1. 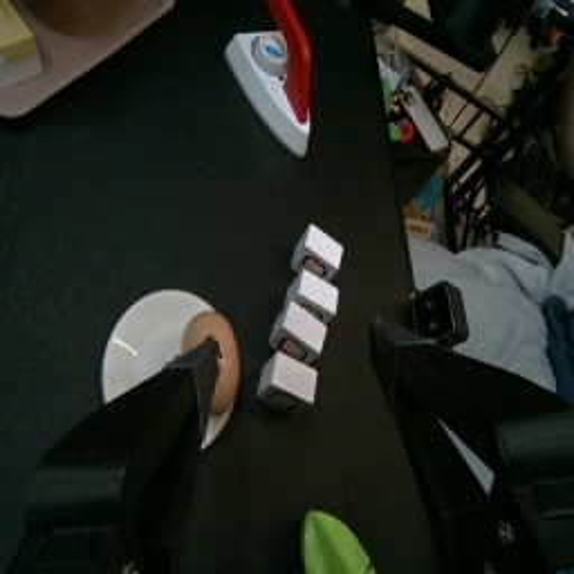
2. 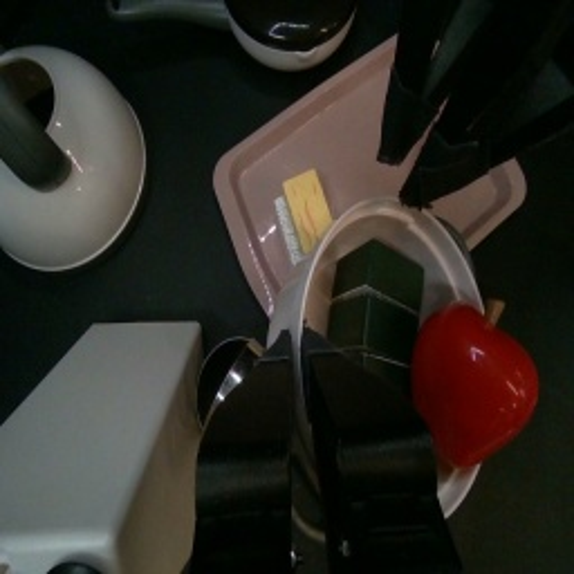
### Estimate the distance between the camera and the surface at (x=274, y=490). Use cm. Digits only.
7.0

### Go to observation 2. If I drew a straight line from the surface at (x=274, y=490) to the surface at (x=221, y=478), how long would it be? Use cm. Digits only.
1.1

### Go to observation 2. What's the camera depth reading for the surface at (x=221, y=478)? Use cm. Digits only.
7.0

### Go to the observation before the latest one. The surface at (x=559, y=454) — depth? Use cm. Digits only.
7.2

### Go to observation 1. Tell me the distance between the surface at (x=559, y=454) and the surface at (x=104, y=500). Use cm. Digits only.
9.2

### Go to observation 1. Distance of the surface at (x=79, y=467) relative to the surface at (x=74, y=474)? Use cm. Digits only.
0.1

